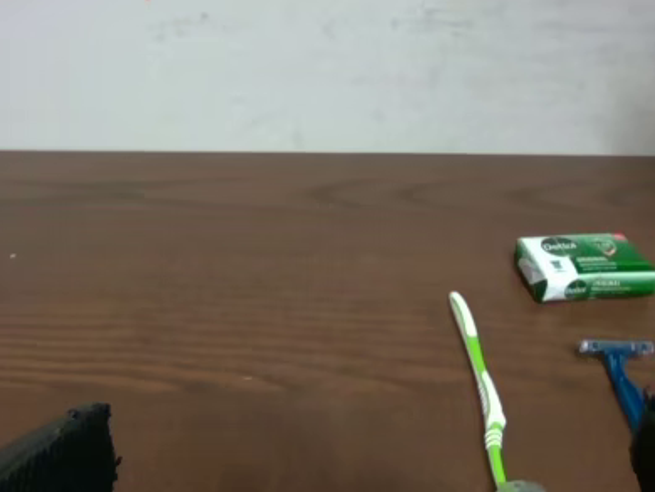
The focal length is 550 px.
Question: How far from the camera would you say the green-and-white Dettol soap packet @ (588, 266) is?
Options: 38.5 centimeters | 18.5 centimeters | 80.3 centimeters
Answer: 38.5 centimeters

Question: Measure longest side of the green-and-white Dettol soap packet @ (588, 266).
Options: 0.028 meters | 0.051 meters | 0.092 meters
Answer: 0.092 meters

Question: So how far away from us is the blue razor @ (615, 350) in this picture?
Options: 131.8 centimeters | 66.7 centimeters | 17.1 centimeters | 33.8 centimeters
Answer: 33.8 centimeters

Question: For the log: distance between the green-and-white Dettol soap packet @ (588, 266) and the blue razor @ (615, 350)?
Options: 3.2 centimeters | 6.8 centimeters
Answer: 6.8 centimeters

